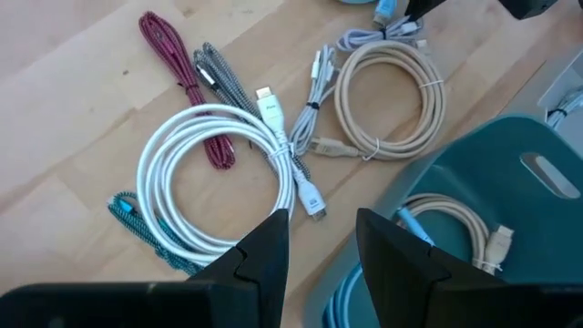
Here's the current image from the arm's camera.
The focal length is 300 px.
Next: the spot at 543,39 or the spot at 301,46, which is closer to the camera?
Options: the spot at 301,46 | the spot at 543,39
the spot at 301,46
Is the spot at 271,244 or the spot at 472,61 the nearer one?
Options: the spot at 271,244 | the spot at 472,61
the spot at 271,244
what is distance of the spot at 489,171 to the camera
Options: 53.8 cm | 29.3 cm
29.3 cm
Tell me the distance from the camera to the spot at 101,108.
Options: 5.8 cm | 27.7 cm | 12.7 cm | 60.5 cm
27.7 cm
